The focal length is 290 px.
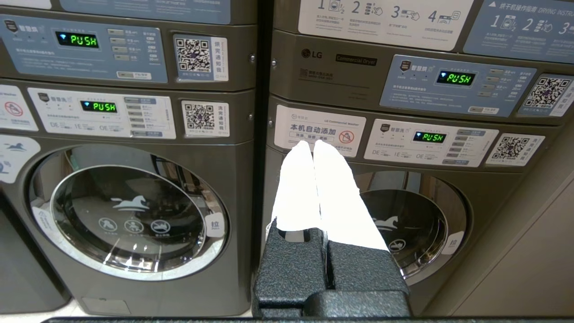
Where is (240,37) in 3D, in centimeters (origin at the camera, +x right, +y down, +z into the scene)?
(-9.0, -23.8, 55.5)

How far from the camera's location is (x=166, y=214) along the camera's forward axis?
83.2cm

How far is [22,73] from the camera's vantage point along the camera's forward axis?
564 millimetres

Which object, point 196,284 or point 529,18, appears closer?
point 529,18

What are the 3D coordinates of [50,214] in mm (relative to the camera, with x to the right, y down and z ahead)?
(-649, 140, 800)

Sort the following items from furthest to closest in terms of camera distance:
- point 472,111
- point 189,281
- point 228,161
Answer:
point 189,281
point 228,161
point 472,111

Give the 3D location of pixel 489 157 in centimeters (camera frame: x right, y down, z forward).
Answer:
(47.3, -1.3, 68.8)

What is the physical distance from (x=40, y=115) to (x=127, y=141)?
0.175 meters

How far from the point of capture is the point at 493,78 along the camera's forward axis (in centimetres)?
56.4

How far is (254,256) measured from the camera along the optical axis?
101.7 centimetres

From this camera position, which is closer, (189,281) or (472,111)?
(472,111)

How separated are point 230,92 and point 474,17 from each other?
0.466 m

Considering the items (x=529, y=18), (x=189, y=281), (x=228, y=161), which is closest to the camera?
(x=529, y=18)

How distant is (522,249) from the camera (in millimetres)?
924

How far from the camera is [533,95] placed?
0.595 metres

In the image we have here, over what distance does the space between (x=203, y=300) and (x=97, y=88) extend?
83.9 cm

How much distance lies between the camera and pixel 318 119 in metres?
0.630

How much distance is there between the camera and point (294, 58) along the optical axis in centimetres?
55.7

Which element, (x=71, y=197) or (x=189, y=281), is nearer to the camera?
(x=71, y=197)

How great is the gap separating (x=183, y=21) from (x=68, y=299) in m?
1.237

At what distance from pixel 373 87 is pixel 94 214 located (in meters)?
0.805

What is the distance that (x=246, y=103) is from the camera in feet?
2.126

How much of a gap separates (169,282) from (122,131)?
0.594 metres
